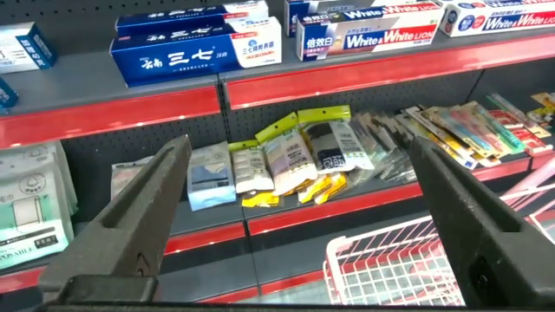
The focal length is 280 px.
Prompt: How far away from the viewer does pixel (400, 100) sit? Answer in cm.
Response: 90.6

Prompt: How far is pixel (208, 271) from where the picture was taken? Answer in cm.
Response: 100.6

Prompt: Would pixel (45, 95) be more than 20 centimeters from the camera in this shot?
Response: yes

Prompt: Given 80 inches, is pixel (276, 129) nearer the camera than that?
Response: yes

